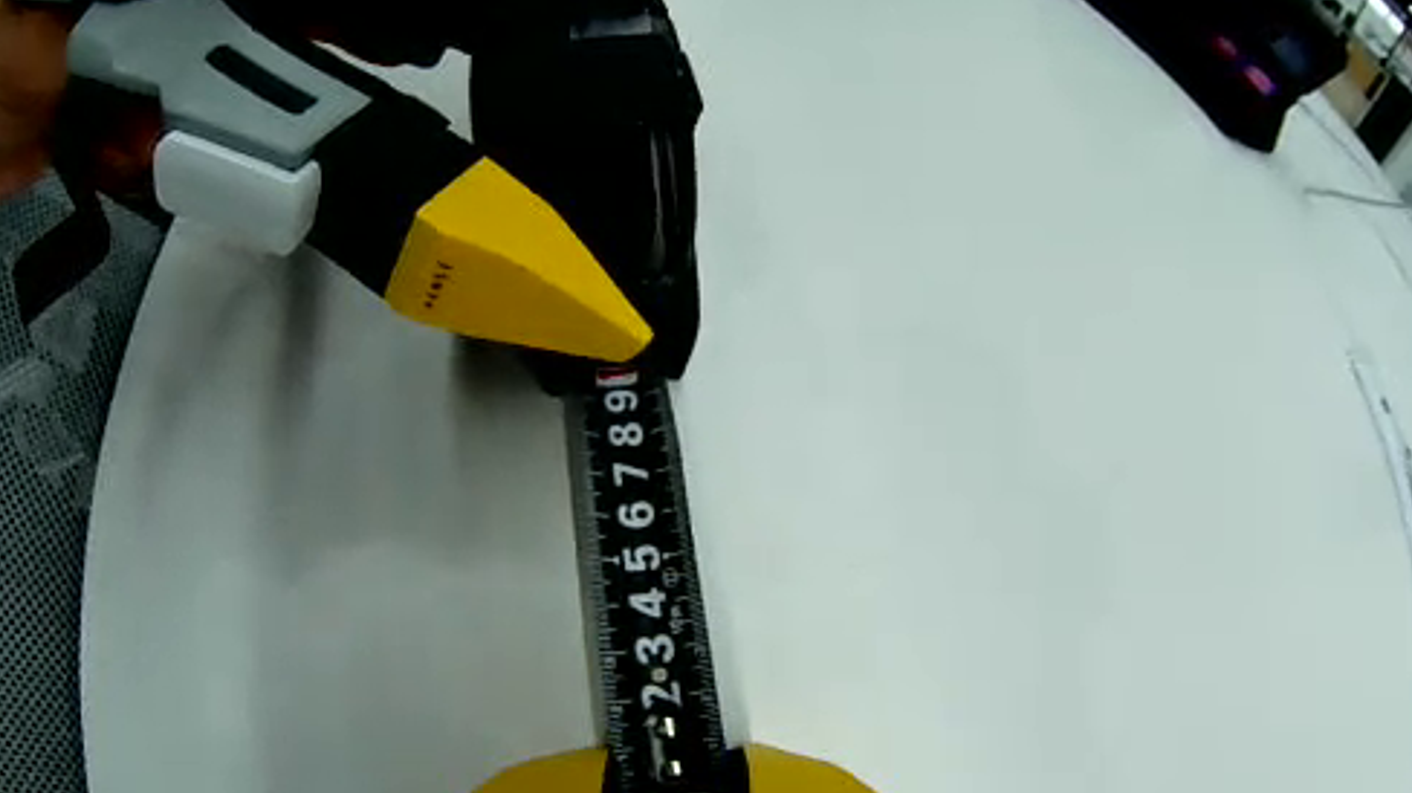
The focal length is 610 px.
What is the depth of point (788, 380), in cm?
16.3
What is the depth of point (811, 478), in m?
0.151
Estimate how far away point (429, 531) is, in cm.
15.1
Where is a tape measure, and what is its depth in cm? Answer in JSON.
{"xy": [652, 655], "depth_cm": 11.5}
